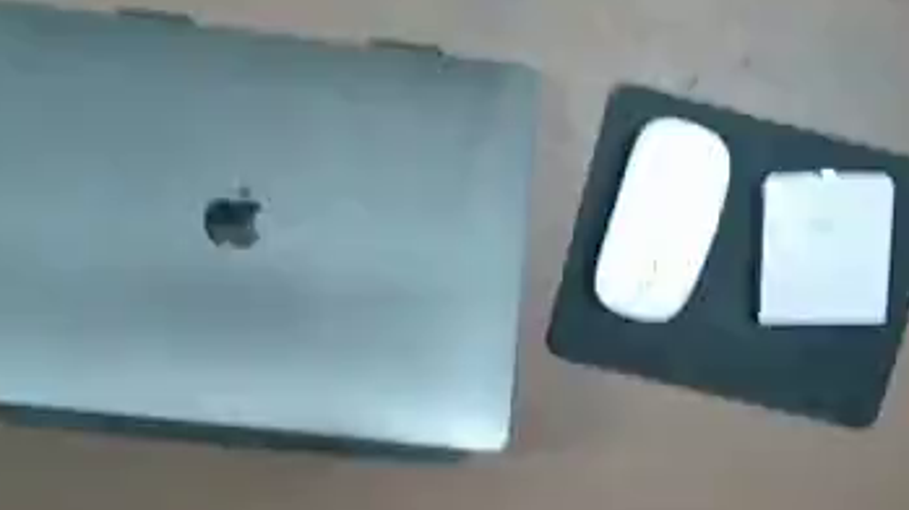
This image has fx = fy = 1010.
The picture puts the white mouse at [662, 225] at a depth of 56.2 centimeters.
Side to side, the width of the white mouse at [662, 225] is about 5.8 centimeters.
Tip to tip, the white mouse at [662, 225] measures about 11.3 centimeters.
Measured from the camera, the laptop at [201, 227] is 51.3 centimeters away.
